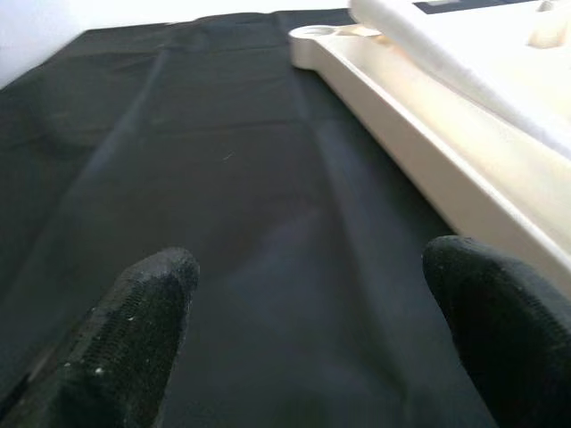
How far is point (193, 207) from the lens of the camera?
0.797 feet

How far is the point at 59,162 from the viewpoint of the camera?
29.8cm

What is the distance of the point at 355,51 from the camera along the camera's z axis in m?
0.38

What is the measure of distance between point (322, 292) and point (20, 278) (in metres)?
0.17

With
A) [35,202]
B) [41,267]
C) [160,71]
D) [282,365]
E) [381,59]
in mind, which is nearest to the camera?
[282,365]

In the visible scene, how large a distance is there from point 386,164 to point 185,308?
0.21 m

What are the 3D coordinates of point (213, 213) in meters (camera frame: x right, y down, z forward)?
(-0.049, 0.000, 0.237)

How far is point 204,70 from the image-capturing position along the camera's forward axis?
44.6 centimetres

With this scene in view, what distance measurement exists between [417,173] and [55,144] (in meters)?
0.30

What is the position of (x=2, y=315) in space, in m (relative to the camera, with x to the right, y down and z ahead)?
(-0.146, 0.052, 0.184)

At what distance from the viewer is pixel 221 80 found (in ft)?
1.36

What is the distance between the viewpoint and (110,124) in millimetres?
348

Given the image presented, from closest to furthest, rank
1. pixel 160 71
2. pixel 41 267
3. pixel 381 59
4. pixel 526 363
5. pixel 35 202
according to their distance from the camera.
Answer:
pixel 526 363
pixel 41 267
pixel 35 202
pixel 381 59
pixel 160 71

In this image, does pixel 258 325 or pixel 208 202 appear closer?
pixel 258 325

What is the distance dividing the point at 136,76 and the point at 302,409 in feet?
1.44

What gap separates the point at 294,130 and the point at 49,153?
0.693 ft

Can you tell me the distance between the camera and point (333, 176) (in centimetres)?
25.8

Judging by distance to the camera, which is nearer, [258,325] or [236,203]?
[258,325]

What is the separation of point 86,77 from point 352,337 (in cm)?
46.6

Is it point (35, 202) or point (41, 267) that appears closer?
point (41, 267)

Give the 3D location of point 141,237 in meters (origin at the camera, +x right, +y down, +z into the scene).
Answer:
(-0.090, 0.015, 0.223)

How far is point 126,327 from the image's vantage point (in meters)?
0.06

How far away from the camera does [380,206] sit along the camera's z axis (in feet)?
0.75
